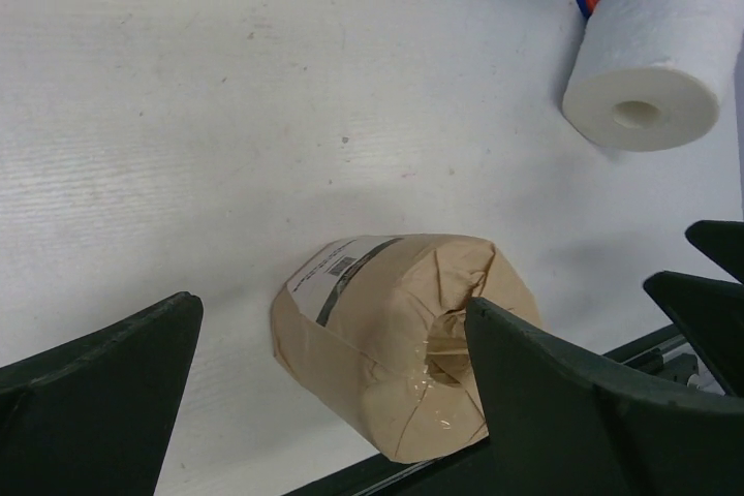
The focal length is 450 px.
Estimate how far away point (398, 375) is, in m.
0.19
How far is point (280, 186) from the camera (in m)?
0.28
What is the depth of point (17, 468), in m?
0.07
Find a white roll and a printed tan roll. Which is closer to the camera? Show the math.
White roll: at (653, 69), depth ~ 31.9 cm
Printed tan roll: at (368, 307), depth ~ 19.6 cm
Comparison: 19.6 < 31.9
Closer: printed tan roll
